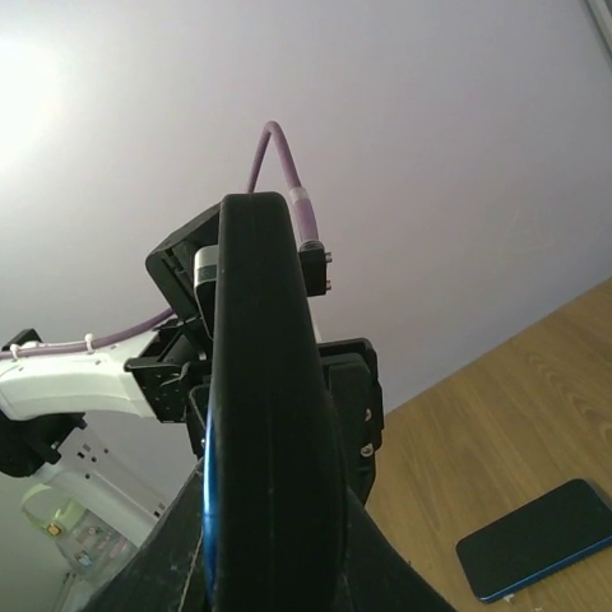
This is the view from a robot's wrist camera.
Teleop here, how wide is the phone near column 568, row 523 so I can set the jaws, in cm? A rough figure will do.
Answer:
Approximately 7 centimeters.
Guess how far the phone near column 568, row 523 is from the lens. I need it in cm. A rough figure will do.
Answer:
Approximately 46 centimeters.
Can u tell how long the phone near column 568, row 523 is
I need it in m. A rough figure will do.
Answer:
Approximately 0.14 meters.
